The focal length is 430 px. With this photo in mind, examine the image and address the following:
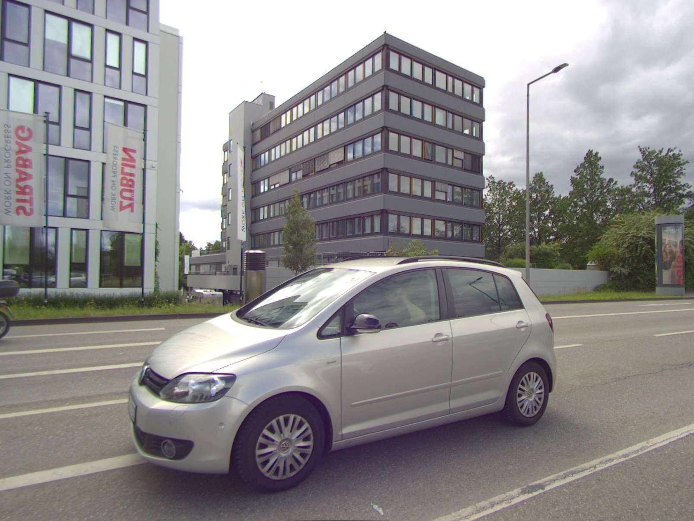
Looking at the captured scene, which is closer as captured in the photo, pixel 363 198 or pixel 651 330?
pixel 651 330

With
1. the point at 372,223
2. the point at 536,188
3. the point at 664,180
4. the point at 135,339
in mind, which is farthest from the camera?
the point at 536,188

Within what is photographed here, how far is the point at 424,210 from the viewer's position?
38.3m

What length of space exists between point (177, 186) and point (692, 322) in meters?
29.7

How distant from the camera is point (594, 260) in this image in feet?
105

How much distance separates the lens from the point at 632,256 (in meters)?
31.5

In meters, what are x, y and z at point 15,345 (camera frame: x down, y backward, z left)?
(1.35, -7.01, 5.49)

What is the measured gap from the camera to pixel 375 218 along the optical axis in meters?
36.6

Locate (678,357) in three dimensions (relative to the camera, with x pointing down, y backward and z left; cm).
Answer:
(162, -746, -574)

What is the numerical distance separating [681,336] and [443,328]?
375 inches

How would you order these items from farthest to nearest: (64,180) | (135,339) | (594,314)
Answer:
(64,180) > (594,314) > (135,339)

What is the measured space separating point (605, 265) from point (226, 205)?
47.1m

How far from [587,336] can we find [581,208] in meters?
53.8

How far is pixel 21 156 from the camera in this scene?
15.6 meters

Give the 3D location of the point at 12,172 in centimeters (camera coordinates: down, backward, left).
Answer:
(-309, -1550, 1222)

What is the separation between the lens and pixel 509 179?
2705 inches

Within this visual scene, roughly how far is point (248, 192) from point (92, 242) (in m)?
35.5

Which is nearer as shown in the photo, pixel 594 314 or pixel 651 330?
pixel 651 330

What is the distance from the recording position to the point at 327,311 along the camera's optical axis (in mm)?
3221

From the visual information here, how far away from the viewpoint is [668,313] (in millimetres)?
14876

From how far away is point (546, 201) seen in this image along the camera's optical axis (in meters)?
61.8

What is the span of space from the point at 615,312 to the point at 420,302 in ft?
46.1
